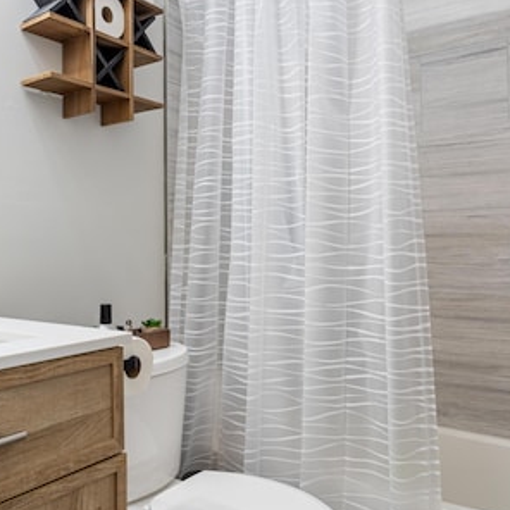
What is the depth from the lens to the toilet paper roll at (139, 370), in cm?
107.9
